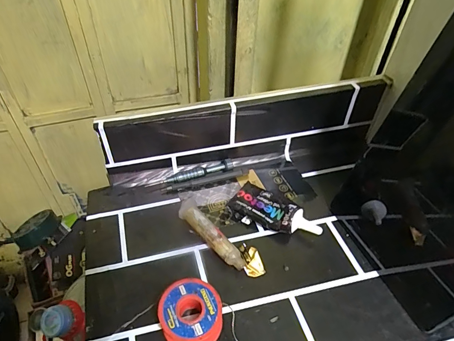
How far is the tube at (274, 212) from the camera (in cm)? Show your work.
Edge pixels: (232, 197), (322, 233)
Real span across the line of sight ≈ 10.8 cm
Span in pixels = √((322 − 232)² + (233 − 197)²) = 97 px
Focal length ≈ 330 px
Depth = focal length × real span / span in pixels = 330 × 10.8 / 97 = 36.7 cm
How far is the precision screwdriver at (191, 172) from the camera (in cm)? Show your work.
Edge pixels: (158, 182), (233, 163)
Real span across the line of sight ≈ 9.7 cm
Span in pixels = √((233 − 158)² + (182 − 163)²) = 77 px
Depth = focal length × real span / span in pixels = 330 × 9.7 / 77 = 41.6 cm
